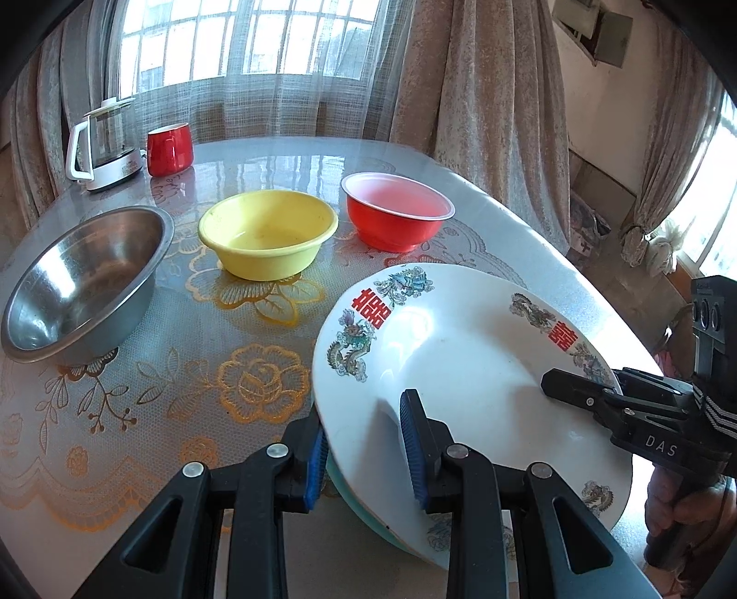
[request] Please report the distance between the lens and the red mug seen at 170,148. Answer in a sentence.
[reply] The red mug seen at 170,148 is at a depth of 0.311 m.
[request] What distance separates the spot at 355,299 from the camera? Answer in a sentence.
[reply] Along the camera's viewing axis, the spot at 355,299 is 0.150 m out.
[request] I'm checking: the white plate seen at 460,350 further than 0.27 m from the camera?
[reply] no
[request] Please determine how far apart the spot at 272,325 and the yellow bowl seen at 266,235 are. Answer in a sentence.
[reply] Between the spot at 272,325 and the yellow bowl seen at 266,235, the distance is 0.111 m.
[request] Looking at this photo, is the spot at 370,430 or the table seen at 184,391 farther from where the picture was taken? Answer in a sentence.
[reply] Of the spot at 370,430 and the table seen at 184,391, the one with the larger depth is the table seen at 184,391.
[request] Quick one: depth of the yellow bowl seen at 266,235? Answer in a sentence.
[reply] The camera sees the yellow bowl seen at 266,235 at a depth of 0.250 m.
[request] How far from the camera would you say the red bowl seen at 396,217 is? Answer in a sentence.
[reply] From the lens, the red bowl seen at 396,217 is about 0.225 m away.
